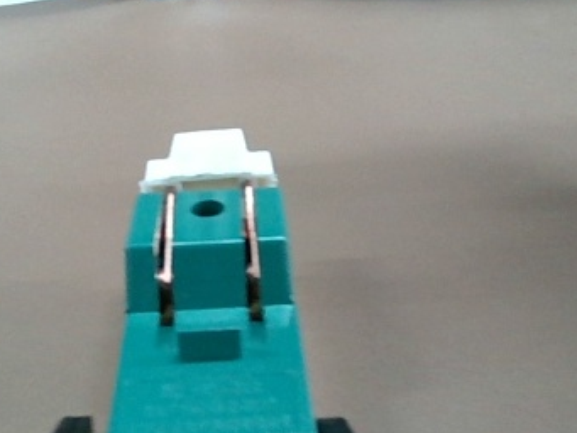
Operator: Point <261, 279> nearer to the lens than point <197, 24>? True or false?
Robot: true
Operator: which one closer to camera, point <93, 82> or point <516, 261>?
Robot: point <516, 261>
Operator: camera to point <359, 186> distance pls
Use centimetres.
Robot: about 27.6 cm
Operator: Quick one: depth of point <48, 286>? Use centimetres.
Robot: about 21.9 cm
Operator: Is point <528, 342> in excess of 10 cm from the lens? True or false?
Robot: true
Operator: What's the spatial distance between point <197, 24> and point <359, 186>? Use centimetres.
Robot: about 26.3 cm
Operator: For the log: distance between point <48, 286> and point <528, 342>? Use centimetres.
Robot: about 15.4 cm
